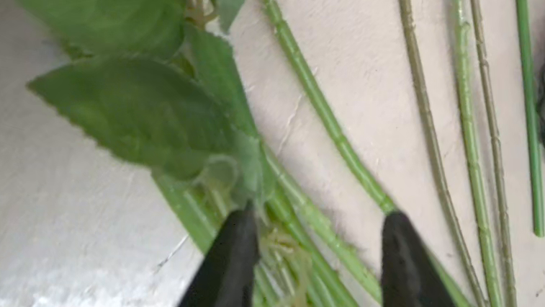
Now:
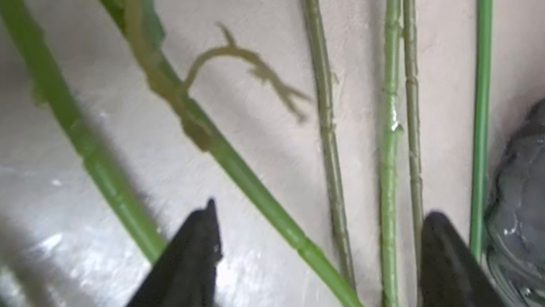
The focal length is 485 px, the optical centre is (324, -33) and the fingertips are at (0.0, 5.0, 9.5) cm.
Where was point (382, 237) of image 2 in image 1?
[462, 115]
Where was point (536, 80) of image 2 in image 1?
out of view
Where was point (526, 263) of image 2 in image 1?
out of view
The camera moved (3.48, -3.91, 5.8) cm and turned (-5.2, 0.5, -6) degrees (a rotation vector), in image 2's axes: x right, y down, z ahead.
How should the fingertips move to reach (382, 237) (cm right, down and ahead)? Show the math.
Match in image 1: (462, 115)
Lens distortion: small
Without the rotation = (462, 115) rotated by (5.2, -0.5, 6) degrees = (441, 81)
Shift in y = 81 - 237 = -156 px
Pixels from centre = 81 - (-33) = 114 px
Depth = (focal length × move down - pixels from centre × move ahead) / shift = (485 × (-3.91) - 114 × 5.8) / (-156) = (-1896.35 - 661.2) / (-156) = -2557.55 / (-156) = 16.4 cm
Right of the camera ≈ 2.0 cm
Down from the camera ≈ 8.6 cm
From the fingertips = (right, down, depth) - fingertips = (2.0, 8.6, 16.4) - (0.0, 5.0, 9.5) = (2.0, 3.6, 6.9) cm
Between the fingers? no
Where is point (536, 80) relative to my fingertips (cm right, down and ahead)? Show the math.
Match in image 1: out of view, so can't triangulate
Depth ≈ 21.5 cm
Right of the camera ≈ 9.4 cm
Down from the camera ≈ 4.7 cm
From the fingertips = (right, down, depth) - fingertips = (9.4, 4.7, 21.5) - (0.0, 5.0, 9.5) = (9.4, -0.3, 12.0) cm
Between the fingers? no
